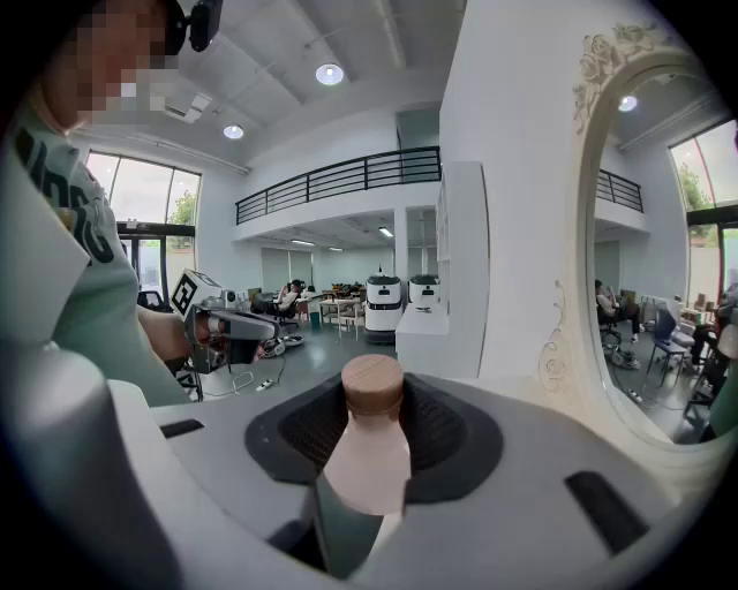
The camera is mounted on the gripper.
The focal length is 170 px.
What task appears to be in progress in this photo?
A gripper appears to be grasping or handling a bottle with a brownish cap.
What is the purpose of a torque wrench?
A torque wrench is used to tighten a fastener to a specified torque.
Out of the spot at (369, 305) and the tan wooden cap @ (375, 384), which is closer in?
tan wooden cap @ (375, 384)
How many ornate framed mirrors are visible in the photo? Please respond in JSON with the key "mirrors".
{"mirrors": 1}
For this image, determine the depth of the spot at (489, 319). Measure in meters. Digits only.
0.97
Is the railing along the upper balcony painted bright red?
No, the railing is black.
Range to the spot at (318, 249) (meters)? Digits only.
7.43
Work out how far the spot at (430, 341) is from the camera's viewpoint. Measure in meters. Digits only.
1.14
